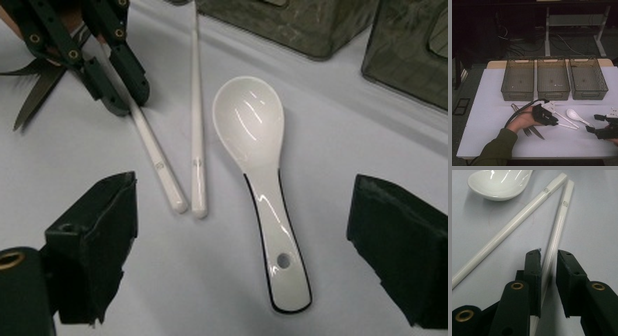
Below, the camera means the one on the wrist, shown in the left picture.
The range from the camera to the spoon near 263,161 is 177mm.
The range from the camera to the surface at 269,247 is 146mm.
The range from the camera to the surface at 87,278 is 60mm.
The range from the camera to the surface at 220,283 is 141mm.
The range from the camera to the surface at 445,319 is 70mm.
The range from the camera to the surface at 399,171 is 164mm.
